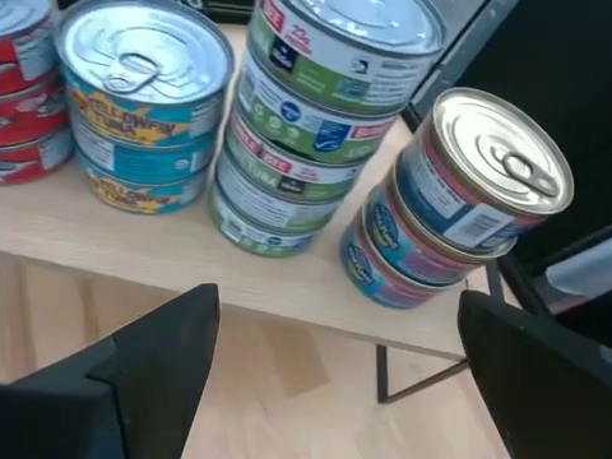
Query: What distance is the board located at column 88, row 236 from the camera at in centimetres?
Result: roughly 24.3 cm
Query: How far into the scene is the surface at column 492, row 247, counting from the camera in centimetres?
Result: roughly 22.2 cm
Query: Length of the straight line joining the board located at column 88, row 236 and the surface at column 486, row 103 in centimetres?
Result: roughly 24.3 cm
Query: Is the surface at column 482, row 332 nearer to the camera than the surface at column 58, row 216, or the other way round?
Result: the surface at column 482, row 332
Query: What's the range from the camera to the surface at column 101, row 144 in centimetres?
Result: roughly 21.6 cm
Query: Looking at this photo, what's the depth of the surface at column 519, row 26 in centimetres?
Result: roughly 130.4 cm
